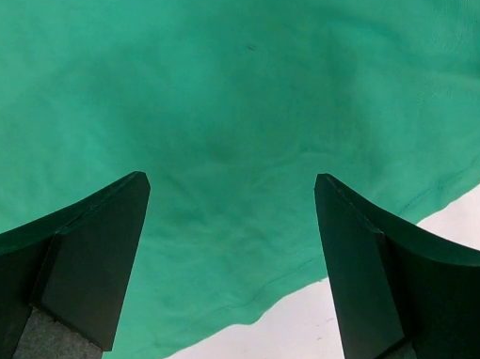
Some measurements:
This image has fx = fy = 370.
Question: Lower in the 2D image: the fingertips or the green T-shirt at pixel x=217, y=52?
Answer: the fingertips

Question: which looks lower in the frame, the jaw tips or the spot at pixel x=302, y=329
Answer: the spot at pixel x=302, y=329

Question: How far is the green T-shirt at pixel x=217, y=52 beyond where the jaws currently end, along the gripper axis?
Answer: 6.3 centimetres

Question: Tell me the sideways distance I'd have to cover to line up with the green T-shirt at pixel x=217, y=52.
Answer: left: 0.8 centimetres

